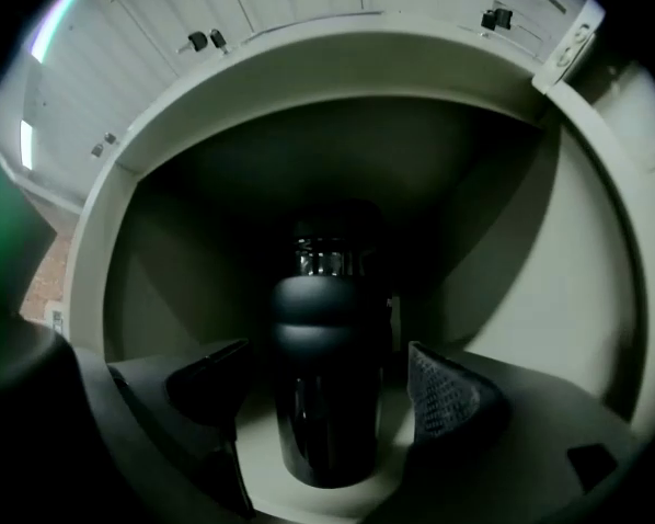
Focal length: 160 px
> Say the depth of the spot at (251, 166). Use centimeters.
8.9 centimeters
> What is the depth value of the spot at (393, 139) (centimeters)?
7.7 centimeters
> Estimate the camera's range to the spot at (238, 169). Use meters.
0.090 meters
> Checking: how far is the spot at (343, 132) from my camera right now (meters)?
0.072 meters
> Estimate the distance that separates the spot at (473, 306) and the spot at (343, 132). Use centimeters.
17.0 centimeters
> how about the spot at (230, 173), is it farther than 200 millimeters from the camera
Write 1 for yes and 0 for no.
0
